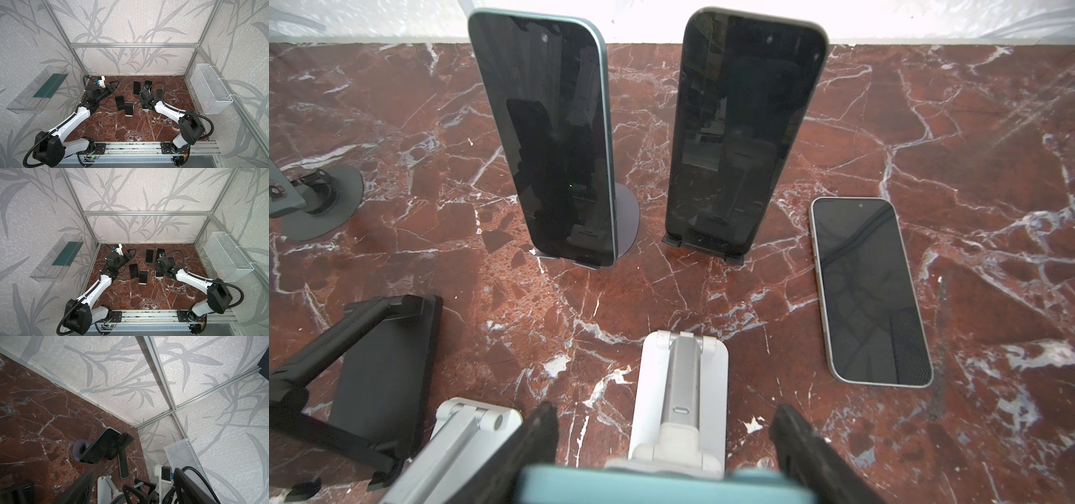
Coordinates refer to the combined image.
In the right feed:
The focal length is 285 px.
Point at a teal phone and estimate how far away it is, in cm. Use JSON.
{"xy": [661, 483], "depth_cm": 6.2}
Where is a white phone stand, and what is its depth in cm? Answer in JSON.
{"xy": [681, 383], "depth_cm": 17.6}
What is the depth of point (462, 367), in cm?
23.4
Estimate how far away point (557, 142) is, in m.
0.166
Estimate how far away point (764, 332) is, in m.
0.231
